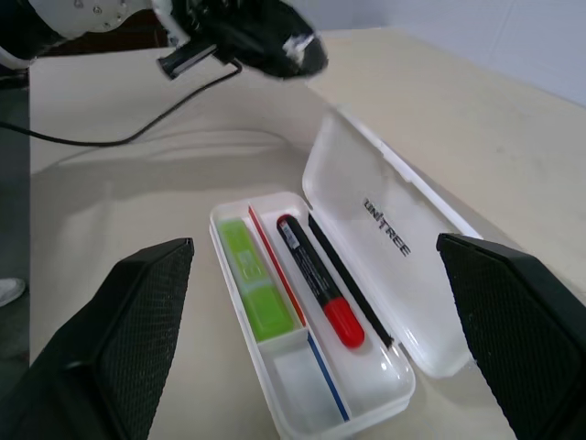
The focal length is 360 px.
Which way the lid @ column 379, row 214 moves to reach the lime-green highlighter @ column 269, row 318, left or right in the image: left.
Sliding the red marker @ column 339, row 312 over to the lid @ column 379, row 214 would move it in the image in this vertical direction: up.
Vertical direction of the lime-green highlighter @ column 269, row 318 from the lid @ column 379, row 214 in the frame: down
